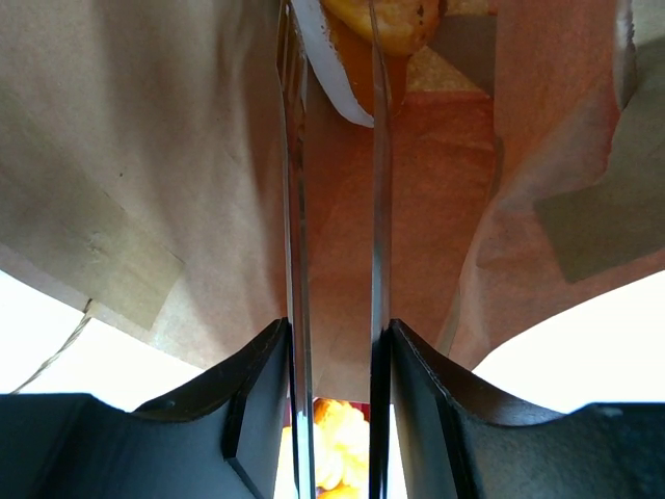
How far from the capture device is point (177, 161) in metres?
0.205

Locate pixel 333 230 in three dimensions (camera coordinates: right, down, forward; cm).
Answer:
(-0.6, -1.9, 29.7)

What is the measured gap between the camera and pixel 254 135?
253mm

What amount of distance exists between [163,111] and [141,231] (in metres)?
0.057

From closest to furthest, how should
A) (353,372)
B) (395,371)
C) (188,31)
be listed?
(395,371), (188,31), (353,372)

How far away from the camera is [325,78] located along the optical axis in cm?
27.5

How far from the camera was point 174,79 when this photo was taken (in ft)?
0.633

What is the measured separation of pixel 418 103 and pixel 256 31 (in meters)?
0.148

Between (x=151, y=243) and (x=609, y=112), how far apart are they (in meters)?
0.194

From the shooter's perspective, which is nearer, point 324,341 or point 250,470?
point 250,470

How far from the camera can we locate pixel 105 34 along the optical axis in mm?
158

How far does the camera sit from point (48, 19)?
0.138m

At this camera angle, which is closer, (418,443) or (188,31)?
(418,443)

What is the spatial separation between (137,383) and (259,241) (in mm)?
115

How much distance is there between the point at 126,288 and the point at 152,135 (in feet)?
0.237

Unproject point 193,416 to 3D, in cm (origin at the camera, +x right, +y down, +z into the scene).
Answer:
(-2.3, 2.5, 6.4)

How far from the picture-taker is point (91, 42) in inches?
6.04

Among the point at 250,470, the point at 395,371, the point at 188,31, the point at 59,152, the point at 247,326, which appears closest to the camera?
the point at 250,470

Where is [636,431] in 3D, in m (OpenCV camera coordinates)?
(0.024, 0.014, 0.033)

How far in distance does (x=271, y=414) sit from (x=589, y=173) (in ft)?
0.386

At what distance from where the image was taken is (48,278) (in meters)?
0.154

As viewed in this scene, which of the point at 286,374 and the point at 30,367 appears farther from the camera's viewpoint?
the point at 30,367

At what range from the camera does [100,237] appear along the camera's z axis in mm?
172
